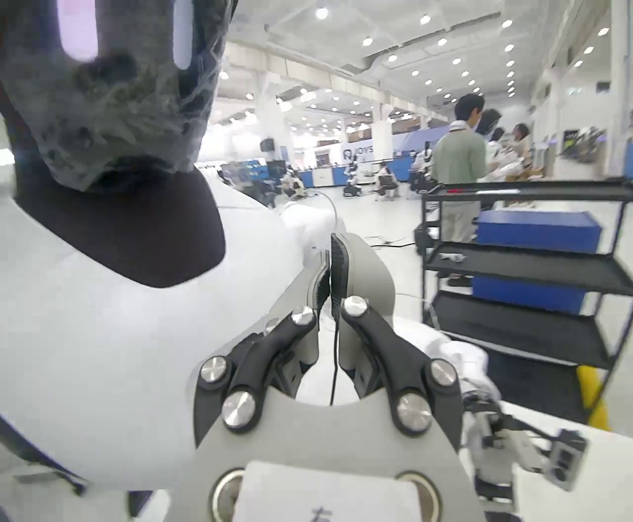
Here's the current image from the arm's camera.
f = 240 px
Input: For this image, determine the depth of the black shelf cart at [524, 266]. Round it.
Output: Somewhere near 108 cm.
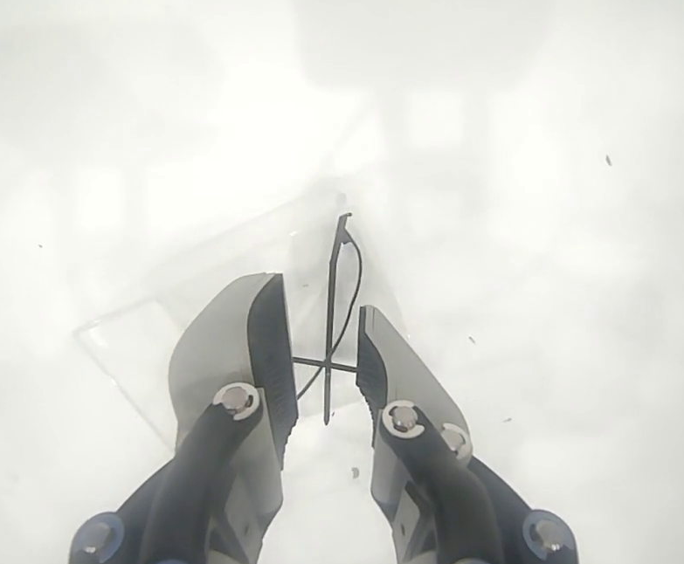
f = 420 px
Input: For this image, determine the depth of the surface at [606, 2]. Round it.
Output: Somewhere near 13 cm.
